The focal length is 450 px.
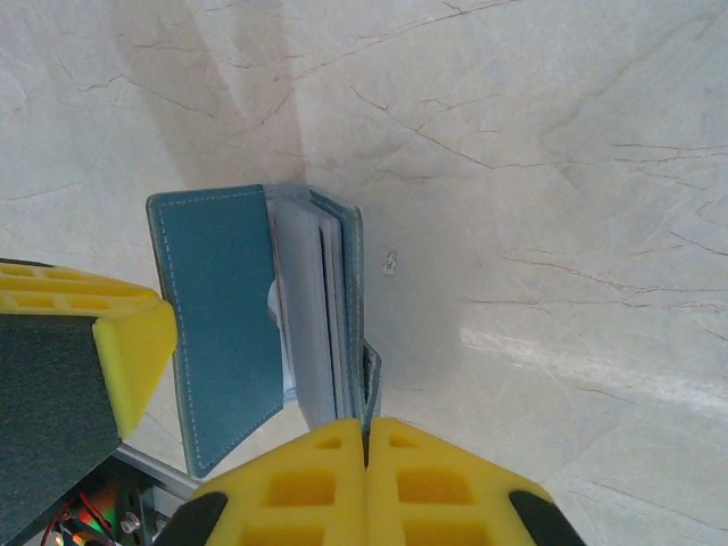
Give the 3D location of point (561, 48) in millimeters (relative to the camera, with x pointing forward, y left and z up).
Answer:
(136, -62, 69)

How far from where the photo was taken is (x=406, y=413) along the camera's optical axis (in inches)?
7.78

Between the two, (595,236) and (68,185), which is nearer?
(595,236)

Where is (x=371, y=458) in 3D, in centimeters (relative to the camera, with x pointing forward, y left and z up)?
(7.2, -0.2, -3.0)

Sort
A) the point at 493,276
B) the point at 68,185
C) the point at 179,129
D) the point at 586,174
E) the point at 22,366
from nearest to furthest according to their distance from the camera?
the point at 22,366
the point at 586,174
the point at 493,276
the point at 179,129
the point at 68,185

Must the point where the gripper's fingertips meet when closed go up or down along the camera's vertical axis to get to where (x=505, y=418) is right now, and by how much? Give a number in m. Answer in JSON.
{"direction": "down", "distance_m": 0.022}

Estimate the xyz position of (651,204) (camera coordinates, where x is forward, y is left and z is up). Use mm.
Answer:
(136, -90, 22)

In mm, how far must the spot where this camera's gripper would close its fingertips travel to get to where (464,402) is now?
102

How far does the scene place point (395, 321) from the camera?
0.615ft

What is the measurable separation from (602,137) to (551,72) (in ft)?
0.084

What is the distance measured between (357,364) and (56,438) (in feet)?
0.272

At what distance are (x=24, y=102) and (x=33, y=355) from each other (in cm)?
23.0

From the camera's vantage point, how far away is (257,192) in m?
0.181

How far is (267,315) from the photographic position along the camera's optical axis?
0.614 ft

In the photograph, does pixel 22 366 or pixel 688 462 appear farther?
pixel 688 462

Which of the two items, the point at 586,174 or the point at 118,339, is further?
the point at 586,174

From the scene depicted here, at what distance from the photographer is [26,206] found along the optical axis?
0.284 metres

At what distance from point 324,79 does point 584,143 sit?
9.6 cm

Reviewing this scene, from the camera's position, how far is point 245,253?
6.86 inches

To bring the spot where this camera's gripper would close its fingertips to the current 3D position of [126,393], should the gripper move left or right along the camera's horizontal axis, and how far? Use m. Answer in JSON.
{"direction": "left", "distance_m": 0.062}

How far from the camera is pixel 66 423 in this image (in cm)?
10.8

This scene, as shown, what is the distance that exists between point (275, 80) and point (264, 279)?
8.1 centimetres

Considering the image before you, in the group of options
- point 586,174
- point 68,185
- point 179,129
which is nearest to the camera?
point 586,174

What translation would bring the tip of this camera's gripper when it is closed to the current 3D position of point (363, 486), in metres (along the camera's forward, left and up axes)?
(-0.029, 0.001, 0.005)

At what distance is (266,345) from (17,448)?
9.6cm

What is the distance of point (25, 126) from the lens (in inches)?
10.30

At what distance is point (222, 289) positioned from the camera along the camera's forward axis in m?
0.166
